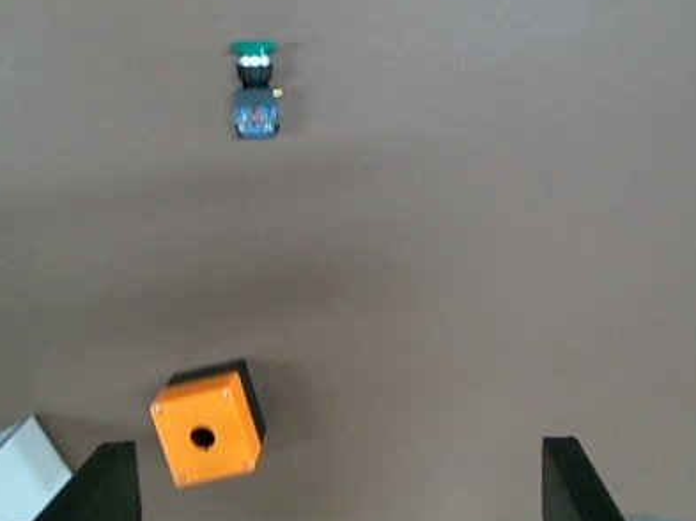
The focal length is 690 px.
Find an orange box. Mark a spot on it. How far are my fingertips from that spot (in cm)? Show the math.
Where the fingertips would meet: at (341, 451), depth: about 16.4 cm
Orange box: at (208, 415), depth: about 57.9 cm
Forward = object depth - fingertip depth = 57.9 - 16.4 = 41.5 cm
Right of the fingertips: about -14.0 cm
Down from the fingertips: about 12.2 cm
Total distance = sqrt(forward^2 + right^2 + down^2) = sqrt(41.5^2 + (-14.0)^2 + 12.2^2) = 45.5 cm
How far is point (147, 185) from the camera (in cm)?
60.4
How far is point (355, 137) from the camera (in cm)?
59.3
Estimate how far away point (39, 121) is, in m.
0.594
